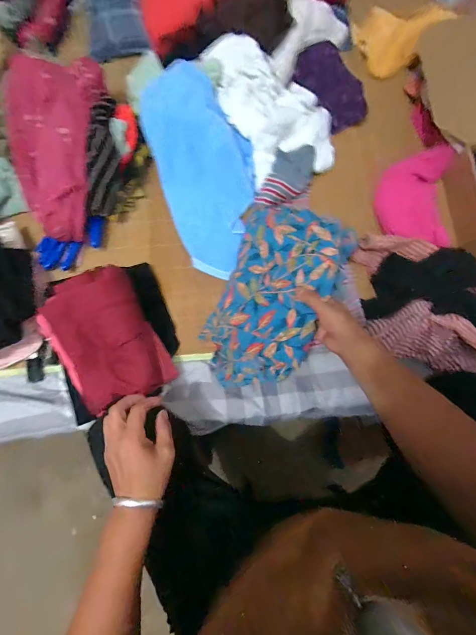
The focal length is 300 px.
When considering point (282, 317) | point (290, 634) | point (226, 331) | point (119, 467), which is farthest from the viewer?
point (226, 331)

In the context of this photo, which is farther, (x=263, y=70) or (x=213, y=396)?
(x=263, y=70)

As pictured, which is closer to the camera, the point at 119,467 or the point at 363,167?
the point at 119,467

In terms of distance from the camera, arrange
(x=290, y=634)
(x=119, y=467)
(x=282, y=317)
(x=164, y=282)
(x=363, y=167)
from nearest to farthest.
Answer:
(x=290, y=634), (x=119, y=467), (x=282, y=317), (x=164, y=282), (x=363, y=167)

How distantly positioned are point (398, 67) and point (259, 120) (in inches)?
15.14

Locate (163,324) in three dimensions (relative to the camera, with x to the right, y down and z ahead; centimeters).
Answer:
(-14.8, 1.4, 59.5)

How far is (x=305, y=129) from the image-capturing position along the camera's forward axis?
2.125ft

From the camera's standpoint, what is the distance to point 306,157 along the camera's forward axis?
0.64 meters

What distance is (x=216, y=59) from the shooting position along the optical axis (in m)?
0.66

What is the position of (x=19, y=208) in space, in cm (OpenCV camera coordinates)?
(-45.5, -22.6, 62.1)

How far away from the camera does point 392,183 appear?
673 millimetres

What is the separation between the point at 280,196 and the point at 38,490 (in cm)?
95.6

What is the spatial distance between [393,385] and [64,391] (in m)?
0.55

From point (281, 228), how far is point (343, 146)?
1.364ft

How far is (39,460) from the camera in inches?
31.43

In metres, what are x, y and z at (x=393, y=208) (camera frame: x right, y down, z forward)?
(0.358, -0.250, 0.686)

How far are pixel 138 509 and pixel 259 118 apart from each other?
73.9 centimetres

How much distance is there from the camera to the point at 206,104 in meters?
0.62

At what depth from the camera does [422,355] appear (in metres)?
0.55

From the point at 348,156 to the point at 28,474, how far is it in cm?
118.1

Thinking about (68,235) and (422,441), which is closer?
(422,441)

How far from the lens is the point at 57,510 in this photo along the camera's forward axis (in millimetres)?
774

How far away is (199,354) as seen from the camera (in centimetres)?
58.4
